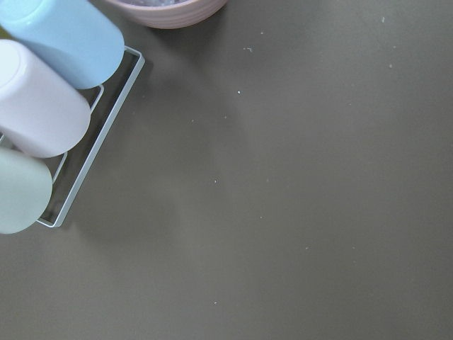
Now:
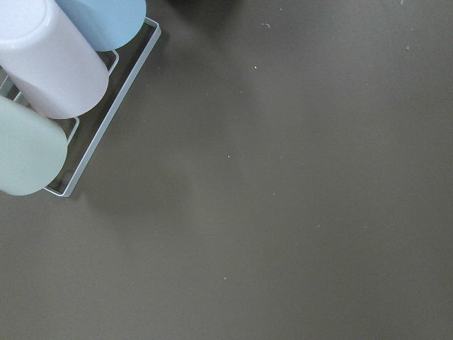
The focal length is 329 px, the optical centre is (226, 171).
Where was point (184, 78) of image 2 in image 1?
[169, 105]
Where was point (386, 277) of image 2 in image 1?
[375, 298]
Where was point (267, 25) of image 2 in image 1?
[249, 49]
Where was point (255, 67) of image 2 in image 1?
[239, 91]
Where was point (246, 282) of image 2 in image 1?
[236, 306]
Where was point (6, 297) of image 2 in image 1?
[3, 327]
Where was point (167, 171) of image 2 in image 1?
[155, 198]
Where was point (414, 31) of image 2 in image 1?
[397, 48]
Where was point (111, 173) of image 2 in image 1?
[100, 202]
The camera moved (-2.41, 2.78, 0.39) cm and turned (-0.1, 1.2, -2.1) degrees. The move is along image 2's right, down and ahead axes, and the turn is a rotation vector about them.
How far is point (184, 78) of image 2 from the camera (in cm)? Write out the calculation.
Match in image 1: (169, 105)
Lens distortion: small
With the camera's turn undone = (169, 105) rotated by (0.1, -1.2, 2.1) degrees = (164, 102)
Shift in y = 102 − 78 = 24 px
Pixels from centre = 102 − 171 = -69 px
Depth = (focal length × move down − pixels from centre × move ahead) / shift = (329 × 2.78 − (-69) × 0.39) / 24 = (914.62 − (-26.91)) / 24 = 941.53 / 24 = 39.2 cm
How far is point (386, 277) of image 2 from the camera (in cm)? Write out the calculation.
Match in image 1: (375, 298)
Lens distortion: small
With the camera's turn undone = (375, 298) rotated by (0.1, -1.2, 2.1) degrees = (362, 301)
Shift in x = 362 − 386 = -24 px
Pixels from centre = 362 − 226 = 136 px
Depth = (focal length × move right − pixels from centre × move ahead) / shift = (329 × (-2.41) − 136 × 0.39) / (-24) = (-792.89 − 53.04) / (-24) = -845.93 / (-24) = 35.2 cm
